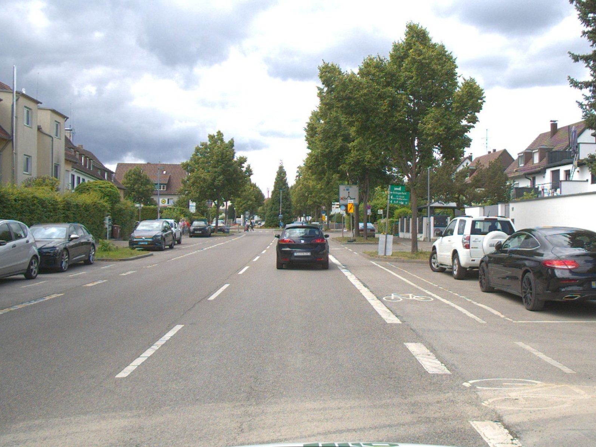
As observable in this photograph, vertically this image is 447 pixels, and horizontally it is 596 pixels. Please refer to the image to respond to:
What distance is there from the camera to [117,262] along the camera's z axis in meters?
23.8

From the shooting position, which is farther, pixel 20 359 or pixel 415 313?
pixel 415 313

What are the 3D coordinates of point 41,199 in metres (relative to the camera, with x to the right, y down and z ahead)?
(-11.89, -1.08, 28.40)

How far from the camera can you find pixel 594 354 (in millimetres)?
6920

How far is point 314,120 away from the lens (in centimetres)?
4863

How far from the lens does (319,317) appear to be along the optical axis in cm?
975

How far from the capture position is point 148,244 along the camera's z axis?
3146 centimetres

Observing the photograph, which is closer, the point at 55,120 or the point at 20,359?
the point at 20,359

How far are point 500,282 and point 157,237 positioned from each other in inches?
893

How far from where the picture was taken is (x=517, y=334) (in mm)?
8230

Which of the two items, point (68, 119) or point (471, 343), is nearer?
point (471, 343)

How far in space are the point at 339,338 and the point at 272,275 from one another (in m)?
9.47

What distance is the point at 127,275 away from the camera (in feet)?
57.5

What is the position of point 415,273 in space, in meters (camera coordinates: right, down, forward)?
(3.52, 1.44, 17.87)

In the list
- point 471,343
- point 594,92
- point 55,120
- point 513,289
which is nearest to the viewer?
point 471,343

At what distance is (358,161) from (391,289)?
28905 millimetres

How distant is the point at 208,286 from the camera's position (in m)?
14.7

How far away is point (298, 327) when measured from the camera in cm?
891

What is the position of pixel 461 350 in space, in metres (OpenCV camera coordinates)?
(1.97, 1.46, 7.19)

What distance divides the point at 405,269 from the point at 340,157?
25.0 meters

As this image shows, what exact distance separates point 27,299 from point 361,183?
33184 mm

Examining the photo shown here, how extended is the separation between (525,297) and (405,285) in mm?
3502

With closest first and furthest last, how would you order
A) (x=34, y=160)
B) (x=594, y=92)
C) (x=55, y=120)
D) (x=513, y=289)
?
(x=513, y=289), (x=594, y=92), (x=34, y=160), (x=55, y=120)
